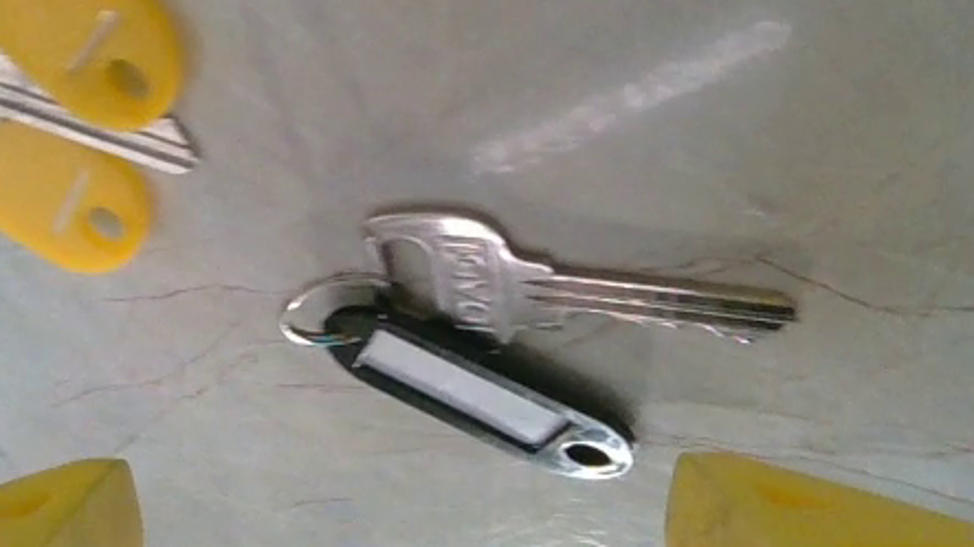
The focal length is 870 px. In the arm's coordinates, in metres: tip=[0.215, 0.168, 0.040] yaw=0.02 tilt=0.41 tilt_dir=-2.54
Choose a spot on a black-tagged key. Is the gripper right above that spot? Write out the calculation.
Black-tagged key: pixel (552, 286)
Spot straight below the gripper: (478, 293)
Offset right in the image ≈ 0.009 m
Offset up in the image ≈ 0.005 m
Image right, in the arm's axes = (cos(yaw), sin(yaw)) = (cos(0.02), sin(0.02)) = (1.000, 0.020)
Image up, in the arm's axes = (-sin(yaw), cos(yaw)) = (-0.020, 1.000)
Move = offset right × image right + offset up × image up = 0.009 × (1.000, 0.020) + 0.005 × (-0.020, 1.000) = (0.009, 0.005) m
Goal = tip + move = (0.215, 0.168) + (0.009, 0.005) = (0.224, 0.173) m
Distance to move = √(0.009² + 0.005²) = 0.010 m
Lined up (within 0.02 m)? 0.010 < 0.02, so yes
